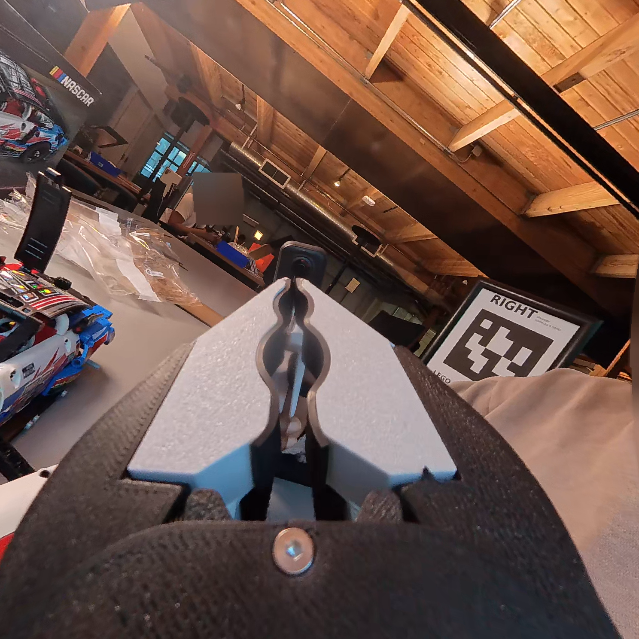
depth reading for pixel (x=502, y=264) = 446 centimeters
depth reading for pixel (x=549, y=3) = 240 centimeters
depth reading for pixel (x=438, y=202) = 417 centimeters
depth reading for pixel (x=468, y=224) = 428 centimeters
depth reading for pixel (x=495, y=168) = 417 centimeters
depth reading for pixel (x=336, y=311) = 11 centimeters
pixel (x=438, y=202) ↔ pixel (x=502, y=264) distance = 115 centimeters
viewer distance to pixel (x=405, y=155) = 399 centimeters
